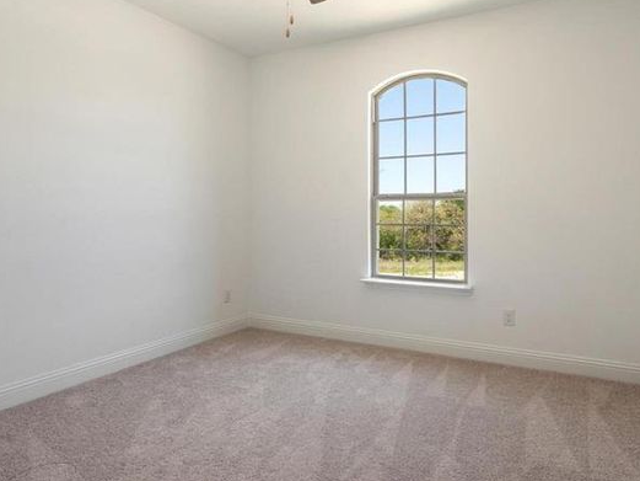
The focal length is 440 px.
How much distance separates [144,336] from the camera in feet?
12.4

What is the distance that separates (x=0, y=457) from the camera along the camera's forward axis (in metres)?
2.40

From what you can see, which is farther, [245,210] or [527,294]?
[245,210]

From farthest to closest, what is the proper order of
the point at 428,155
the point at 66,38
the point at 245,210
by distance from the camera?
the point at 245,210
the point at 428,155
the point at 66,38

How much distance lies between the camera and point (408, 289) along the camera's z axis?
3.83 meters

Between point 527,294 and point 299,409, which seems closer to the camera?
point 299,409

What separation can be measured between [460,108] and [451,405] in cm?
236

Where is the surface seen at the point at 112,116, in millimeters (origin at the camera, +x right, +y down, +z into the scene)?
(-1547, -957, 3489)

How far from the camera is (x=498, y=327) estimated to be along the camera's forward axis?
3434 millimetres

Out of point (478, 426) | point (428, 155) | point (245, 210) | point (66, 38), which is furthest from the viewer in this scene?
point (245, 210)

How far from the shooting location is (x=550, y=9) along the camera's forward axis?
3.07 meters

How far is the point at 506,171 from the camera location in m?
3.34

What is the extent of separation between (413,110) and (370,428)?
8.81 ft

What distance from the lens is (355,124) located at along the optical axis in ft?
13.3

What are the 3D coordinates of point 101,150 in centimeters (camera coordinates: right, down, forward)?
(-159, -68, 344)

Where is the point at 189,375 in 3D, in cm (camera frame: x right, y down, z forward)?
(-92, 98, 342)

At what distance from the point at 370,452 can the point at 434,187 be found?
229 centimetres

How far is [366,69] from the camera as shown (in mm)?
3957

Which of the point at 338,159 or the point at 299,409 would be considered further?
the point at 338,159

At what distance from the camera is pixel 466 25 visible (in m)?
3.44

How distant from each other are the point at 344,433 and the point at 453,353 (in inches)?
59.8

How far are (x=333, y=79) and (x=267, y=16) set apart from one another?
830mm

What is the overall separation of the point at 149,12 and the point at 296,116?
59.0 inches
